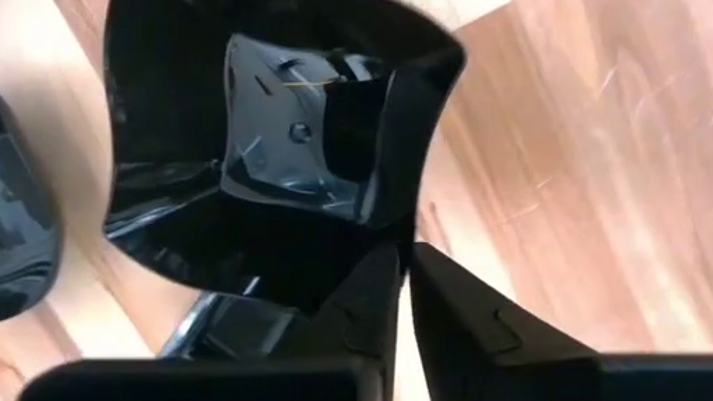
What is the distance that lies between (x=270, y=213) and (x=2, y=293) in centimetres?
14.0

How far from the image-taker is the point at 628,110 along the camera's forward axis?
0.393 ft

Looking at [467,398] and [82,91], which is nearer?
[467,398]

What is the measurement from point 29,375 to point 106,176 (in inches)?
5.08

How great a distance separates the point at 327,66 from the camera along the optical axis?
4.71 inches

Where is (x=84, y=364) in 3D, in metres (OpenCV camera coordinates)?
(-0.021, 0.013, 0.036)

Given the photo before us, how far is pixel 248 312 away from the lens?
0.531ft

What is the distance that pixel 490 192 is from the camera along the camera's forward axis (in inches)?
5.39

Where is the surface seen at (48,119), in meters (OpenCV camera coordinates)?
(-0.117, -0.031, 0.171)

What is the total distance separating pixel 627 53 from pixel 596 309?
7.8cm

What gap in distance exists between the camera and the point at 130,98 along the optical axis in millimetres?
132

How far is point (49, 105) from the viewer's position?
0.554 ft

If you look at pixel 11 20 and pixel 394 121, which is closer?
pixel 394 121

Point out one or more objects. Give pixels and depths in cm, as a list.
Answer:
- square black plate (259,139): 12.8 cm

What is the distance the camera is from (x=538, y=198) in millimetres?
134

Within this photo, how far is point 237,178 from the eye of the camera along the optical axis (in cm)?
13.1

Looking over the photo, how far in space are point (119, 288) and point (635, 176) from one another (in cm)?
19.5

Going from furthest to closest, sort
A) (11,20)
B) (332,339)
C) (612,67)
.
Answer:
1. (11,20)
2. (612,67)
3. (332,339)
